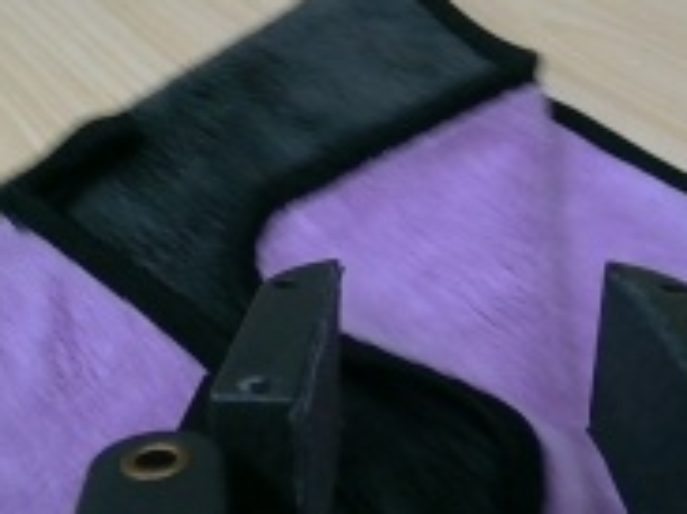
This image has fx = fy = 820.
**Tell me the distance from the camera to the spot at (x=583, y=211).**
Its depth is about 22.1 centimetres.

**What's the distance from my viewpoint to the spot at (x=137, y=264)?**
20.3 centimetres, roughly.

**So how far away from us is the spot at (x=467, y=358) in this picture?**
That's 18.3 centimetres.

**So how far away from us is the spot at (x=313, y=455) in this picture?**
Estimated at 7.8 centimetres.

